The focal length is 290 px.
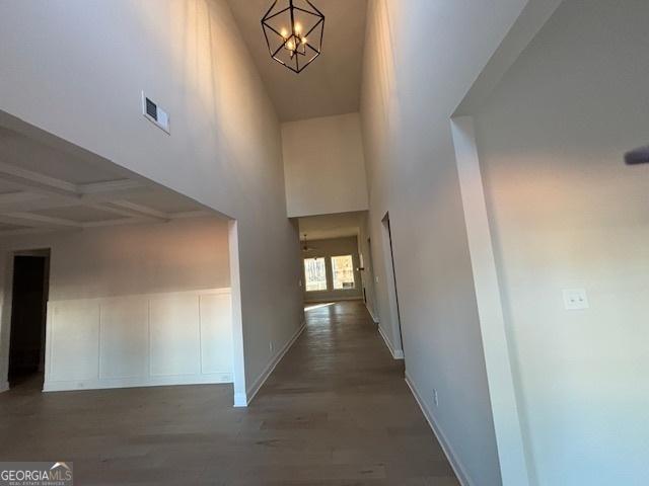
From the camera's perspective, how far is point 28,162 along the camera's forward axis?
192 cm

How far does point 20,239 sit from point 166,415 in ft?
12.8

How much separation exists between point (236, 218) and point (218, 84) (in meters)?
1.53

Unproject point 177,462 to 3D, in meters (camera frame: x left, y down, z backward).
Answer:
(1.14, 1.70, -2.25)

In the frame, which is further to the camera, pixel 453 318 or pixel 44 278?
pixel 44 278

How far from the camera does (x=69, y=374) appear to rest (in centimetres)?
420

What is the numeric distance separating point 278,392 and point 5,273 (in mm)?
4681

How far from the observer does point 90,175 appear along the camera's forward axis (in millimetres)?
2234

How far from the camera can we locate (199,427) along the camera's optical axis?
2777 mm

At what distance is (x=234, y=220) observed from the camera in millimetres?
3412

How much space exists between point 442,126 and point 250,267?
9.28ft

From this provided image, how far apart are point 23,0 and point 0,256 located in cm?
529

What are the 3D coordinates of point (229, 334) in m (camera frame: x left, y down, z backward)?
(1.34, 1.29, -4.09)

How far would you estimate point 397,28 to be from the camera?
8.24ft

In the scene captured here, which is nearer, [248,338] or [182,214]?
[248,338]

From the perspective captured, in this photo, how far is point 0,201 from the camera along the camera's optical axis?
240 cm

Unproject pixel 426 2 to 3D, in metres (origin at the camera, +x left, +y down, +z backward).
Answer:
(-0.61, -1.44, -1.73)

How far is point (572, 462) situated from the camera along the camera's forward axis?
1.48 metres

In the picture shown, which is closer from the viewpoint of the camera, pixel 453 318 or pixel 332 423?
pixel 453 318

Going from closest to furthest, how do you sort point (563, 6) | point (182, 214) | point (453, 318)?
point (563, 6) < point (453, 318) < point (182, 214)

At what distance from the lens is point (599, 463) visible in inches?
58.7

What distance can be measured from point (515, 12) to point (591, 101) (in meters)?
1.15

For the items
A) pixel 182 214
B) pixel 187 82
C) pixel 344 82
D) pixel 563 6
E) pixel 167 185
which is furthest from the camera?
pixel 344 82
